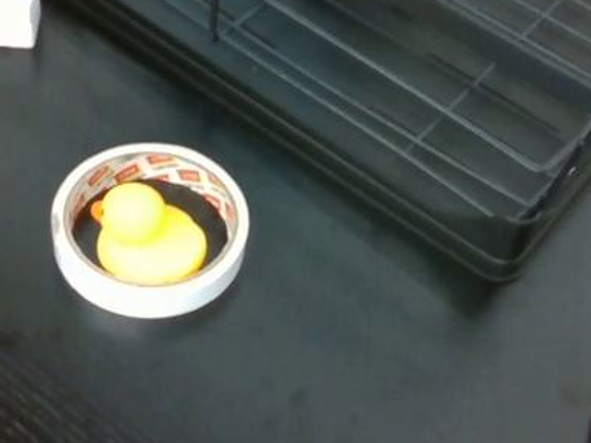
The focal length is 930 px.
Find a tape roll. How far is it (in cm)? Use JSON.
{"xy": [175, 164], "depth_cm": 48.4}
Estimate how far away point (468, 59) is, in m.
0.575
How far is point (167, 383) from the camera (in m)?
0.418
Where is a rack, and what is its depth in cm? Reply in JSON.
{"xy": [457, 59], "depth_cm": 57.3}
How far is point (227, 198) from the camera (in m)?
0.471
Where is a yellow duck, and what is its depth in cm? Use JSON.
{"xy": [151, 244], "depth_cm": 43.3}
